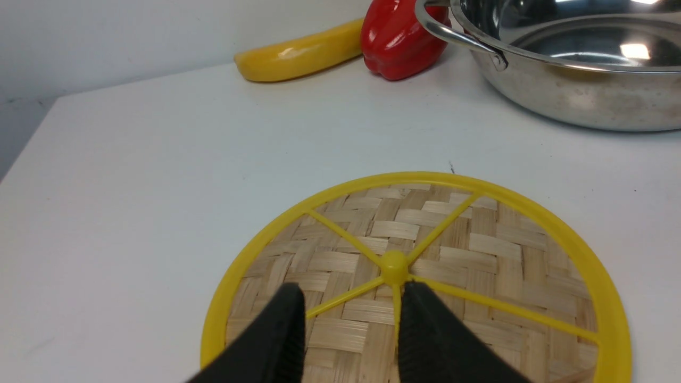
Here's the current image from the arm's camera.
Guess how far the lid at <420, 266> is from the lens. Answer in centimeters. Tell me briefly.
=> The lid at <420, 266> is at a depth of 25.1 cm.
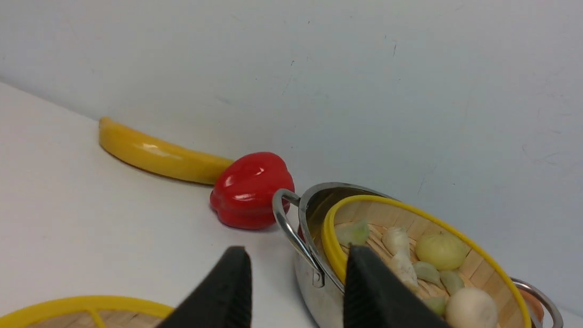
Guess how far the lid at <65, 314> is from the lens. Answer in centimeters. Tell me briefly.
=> The lid at <65, 314> is at a depth of 29.9 cm.
